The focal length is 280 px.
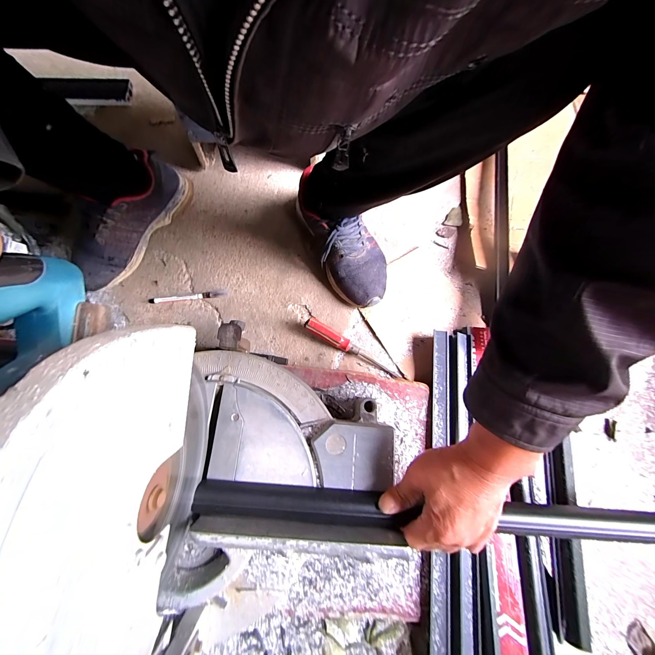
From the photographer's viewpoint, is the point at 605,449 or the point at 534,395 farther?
the point at 605,449

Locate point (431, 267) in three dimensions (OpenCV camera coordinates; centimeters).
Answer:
(20.9, -12.1, 55.8)

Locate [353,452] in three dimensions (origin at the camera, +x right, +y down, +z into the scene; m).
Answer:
(0.033, 0.161, 0.357)

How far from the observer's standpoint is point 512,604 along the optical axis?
36.3 centimetres

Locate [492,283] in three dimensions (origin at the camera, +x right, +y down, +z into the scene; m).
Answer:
(0.299, -0.081, 0.503)

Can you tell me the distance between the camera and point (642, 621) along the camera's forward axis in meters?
0.39

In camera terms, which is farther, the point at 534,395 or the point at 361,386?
the point at 361,386

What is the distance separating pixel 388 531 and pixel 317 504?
0.279 feet

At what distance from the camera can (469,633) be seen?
1.198 feet

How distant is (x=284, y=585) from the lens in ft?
1.03

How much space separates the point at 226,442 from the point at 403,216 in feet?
1.75

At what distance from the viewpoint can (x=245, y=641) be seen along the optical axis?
0.37m

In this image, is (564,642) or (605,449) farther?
(605,449)

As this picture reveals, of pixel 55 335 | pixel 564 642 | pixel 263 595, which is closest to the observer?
pixel 55 335

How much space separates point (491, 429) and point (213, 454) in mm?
316

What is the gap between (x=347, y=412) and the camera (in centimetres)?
43.3

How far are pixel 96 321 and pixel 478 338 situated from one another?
527mm

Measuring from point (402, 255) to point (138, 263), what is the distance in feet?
1.69

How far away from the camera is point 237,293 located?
1.740 ft

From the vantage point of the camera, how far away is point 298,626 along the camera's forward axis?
14.90 inches

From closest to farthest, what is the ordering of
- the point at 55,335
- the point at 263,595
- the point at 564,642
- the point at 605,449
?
the point at 55,335, the point at 263,595, the point at 564,642, the point at 605,449

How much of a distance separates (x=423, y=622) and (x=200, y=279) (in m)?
0.64

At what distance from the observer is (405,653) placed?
0.37 metres
